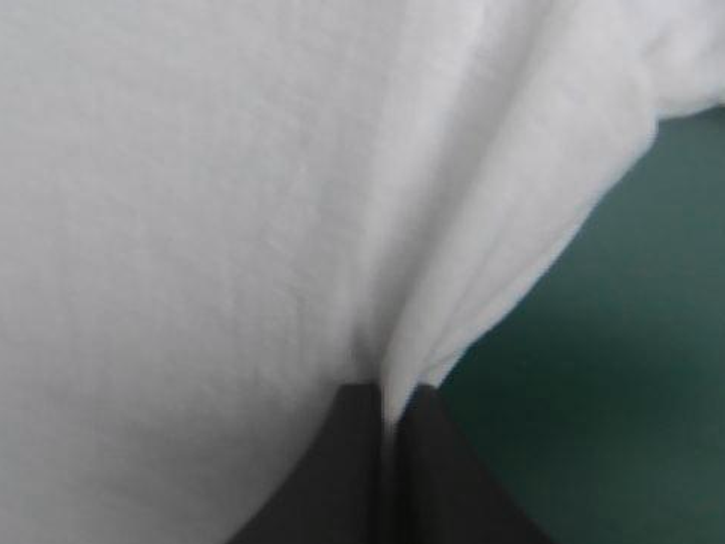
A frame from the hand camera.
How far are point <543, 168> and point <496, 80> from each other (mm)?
15 millimetres

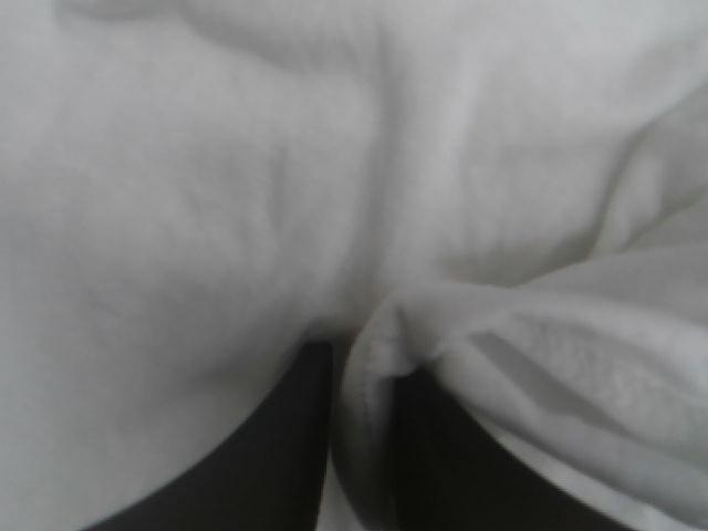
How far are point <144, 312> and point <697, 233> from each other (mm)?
118 millimetres

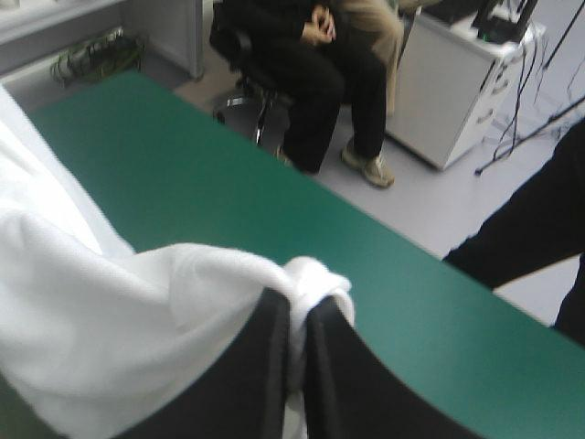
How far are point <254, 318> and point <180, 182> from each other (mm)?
705 millimetres

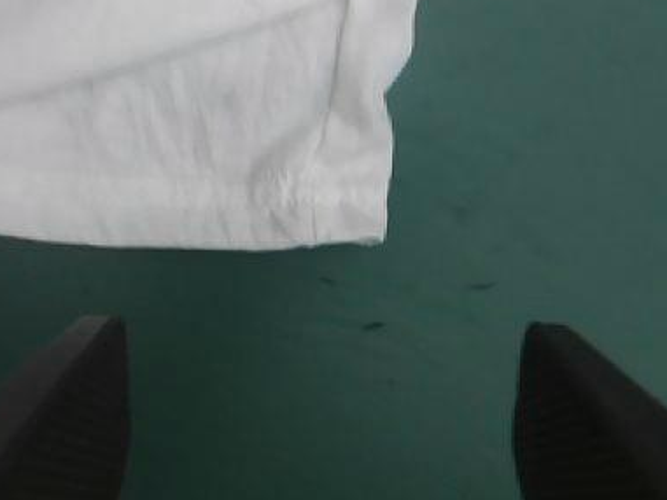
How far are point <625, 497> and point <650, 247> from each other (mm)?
175 millimetres

